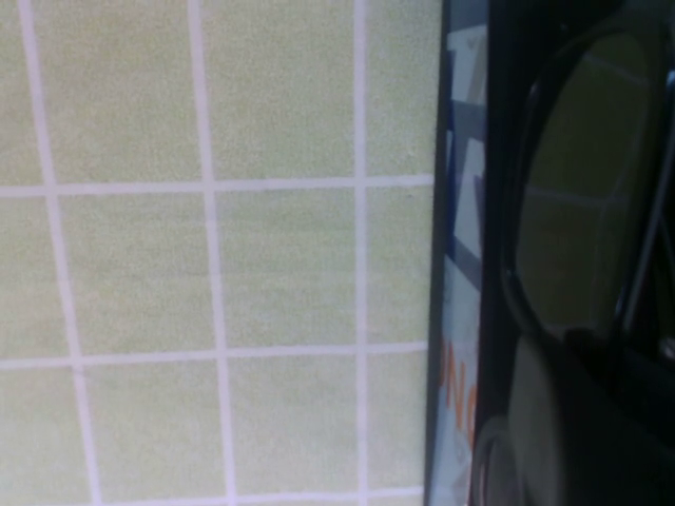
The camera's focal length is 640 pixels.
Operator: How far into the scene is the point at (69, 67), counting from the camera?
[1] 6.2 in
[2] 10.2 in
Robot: 1
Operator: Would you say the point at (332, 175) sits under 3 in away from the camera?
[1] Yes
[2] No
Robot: 2
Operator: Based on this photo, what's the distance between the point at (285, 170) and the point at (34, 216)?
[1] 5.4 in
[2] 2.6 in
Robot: 2
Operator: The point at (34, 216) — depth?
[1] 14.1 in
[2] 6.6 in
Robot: 2
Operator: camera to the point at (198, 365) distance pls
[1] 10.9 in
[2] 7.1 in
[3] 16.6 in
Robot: 2
